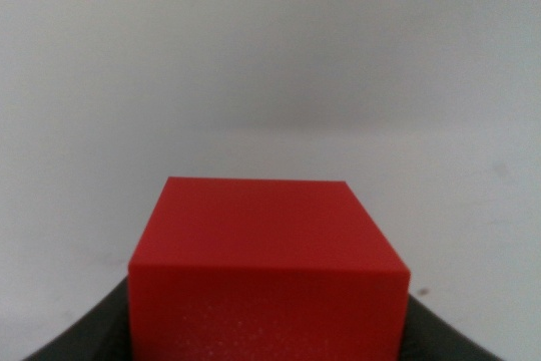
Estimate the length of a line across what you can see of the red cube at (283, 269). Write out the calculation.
True size ≈ 5.5 cm
Opposite edges: (129, 269), (407, 269)
Size in the image = 407 - 129 = 278 px
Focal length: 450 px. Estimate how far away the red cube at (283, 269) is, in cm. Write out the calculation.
Distance = focal length × true size / size in the image = 450 × 5.5 / 278 = 8.9 cm
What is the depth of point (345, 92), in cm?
17.2
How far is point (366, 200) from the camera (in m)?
0.18
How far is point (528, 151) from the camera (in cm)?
17.1
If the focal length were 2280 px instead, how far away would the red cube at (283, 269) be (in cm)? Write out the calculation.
Distance = focal length × true size / size in the image = 2280 × 5.5 / 278 = 45.1 cm
